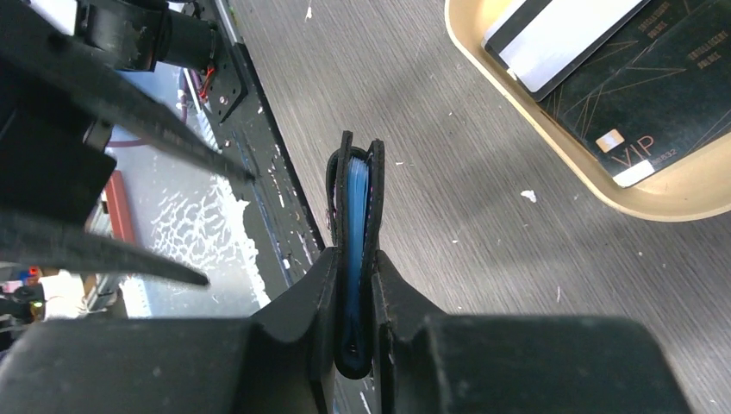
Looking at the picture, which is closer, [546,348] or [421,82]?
[546,348]

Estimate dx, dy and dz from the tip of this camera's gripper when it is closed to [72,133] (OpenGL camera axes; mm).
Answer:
(-125, 53, -15)

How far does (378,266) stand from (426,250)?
0.181 m

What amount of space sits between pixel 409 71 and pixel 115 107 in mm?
218

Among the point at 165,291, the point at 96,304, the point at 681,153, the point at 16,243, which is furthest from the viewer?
the point at 96,304

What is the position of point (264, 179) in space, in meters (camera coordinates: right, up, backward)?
(-0.112, 0.037, -0.431)

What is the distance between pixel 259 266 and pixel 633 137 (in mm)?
373

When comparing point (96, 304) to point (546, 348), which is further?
point (96, 304)

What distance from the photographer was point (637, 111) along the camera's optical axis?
193mm

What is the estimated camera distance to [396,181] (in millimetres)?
311

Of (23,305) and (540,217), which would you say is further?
(23,305)

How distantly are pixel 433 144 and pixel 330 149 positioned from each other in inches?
4.39

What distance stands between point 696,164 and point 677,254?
0.157 ft

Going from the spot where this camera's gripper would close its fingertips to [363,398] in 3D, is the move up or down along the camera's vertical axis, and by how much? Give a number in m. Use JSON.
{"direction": "down", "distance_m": 0.155}

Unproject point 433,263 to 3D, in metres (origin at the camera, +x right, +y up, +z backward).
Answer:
(0.056, -0.040, -0.291)

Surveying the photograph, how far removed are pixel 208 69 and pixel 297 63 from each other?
0.539ft

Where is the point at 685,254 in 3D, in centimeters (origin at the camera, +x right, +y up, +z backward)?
(16.9, -2.2, -19.2)

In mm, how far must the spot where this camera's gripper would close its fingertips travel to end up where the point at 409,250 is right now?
162

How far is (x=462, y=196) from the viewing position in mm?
272

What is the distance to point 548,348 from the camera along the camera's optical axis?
0.106ft

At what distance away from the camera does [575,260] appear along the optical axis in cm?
22.6

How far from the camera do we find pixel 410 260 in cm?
30.4

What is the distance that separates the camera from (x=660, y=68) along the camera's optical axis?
0.611ft

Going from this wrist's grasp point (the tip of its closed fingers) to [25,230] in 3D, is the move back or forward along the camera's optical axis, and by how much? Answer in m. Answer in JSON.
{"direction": "back", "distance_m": 0.022}

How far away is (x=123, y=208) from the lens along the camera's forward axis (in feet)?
2.312

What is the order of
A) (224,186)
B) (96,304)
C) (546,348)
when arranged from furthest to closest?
(96,304) > (224,186) > (546,348)

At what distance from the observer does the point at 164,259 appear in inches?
5.87
